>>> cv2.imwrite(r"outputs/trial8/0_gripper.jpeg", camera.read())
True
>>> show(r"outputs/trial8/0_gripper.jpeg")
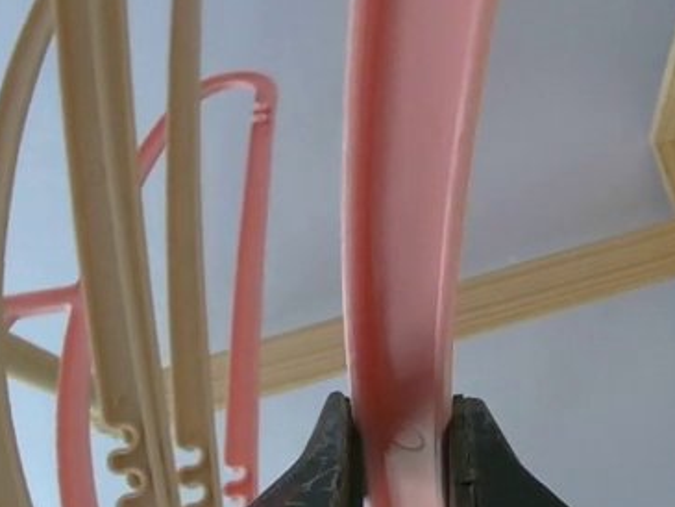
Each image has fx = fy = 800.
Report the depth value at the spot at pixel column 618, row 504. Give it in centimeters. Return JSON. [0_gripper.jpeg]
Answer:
{"estimate_cm": 78}
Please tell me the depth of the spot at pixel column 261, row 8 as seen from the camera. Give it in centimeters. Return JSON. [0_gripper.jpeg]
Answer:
{"estimate_cm": 73}
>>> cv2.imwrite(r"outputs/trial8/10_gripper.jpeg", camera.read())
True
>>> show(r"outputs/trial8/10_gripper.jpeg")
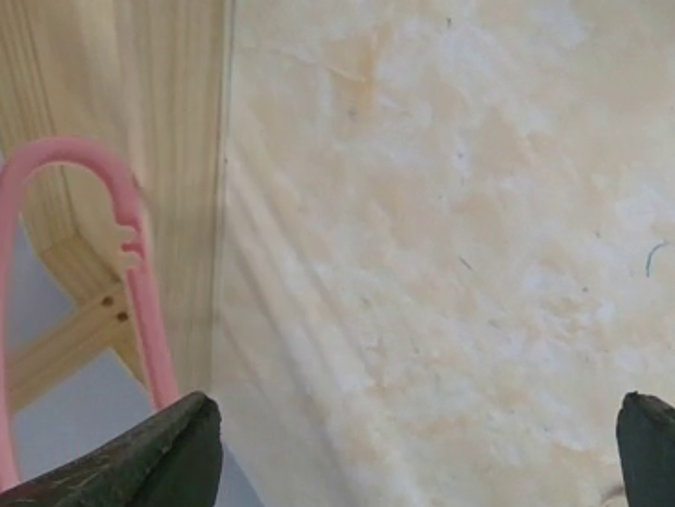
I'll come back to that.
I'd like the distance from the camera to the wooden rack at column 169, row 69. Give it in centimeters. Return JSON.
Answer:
{"estimate_cm": 40}
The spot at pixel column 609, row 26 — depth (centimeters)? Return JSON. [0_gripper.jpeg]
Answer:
{"estimate_cm": 70}
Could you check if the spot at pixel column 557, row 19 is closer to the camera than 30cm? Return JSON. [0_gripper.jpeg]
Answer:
{"estimate": false}
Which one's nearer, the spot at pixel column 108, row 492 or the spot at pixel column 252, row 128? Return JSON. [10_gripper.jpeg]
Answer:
{"estimate": "spot at pixel column 108, row 492"}
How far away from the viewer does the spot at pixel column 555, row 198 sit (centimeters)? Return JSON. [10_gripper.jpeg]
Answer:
{"estimate_cm": 28}
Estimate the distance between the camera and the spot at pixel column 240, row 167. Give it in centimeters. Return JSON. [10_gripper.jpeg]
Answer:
{"estimate_cm": 48}
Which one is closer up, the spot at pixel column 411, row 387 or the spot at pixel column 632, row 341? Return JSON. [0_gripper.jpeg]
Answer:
{"estimate": "spot at pixel column 411, row 387"}
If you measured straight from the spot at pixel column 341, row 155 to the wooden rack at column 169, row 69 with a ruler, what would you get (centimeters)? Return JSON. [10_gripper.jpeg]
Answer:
{"estimate_cm": 9}
